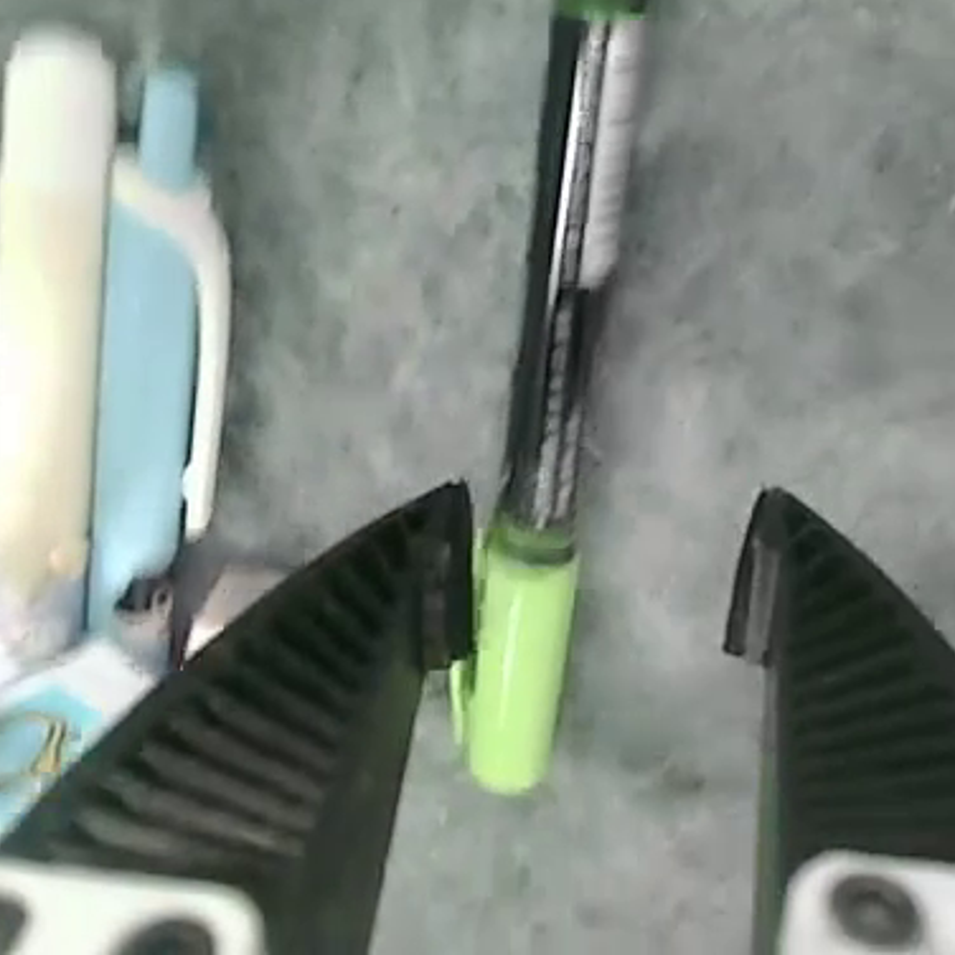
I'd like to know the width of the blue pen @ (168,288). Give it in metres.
0.015

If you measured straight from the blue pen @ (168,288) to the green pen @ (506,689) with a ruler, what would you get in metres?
0.067

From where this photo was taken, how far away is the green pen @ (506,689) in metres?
0.152

